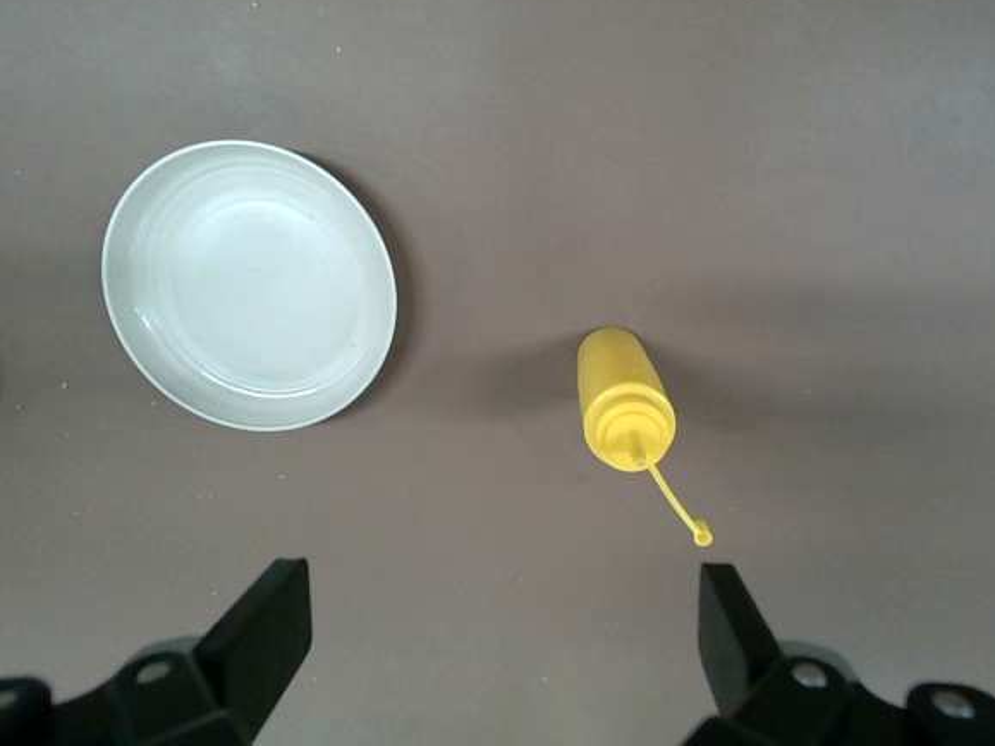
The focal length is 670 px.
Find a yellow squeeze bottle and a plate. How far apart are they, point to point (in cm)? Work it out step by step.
Yellow squeeze bottle: at (628, 411), depth ~ 33.1 cm
Plate: at (250, 289), depth ~ 46.2 cm
Gap in the image plane ~ 25.8 cm
Depth gap = 46.2 - 33.1 = 13.1 cm
Straight-line distance = sqrt(gap in the image plane**2 + depth gap**2) = sqrt(25.8**2 + 13.1**2) = 28.9 cm
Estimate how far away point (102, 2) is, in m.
0.42
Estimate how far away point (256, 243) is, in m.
0.45
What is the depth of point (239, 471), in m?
0.51
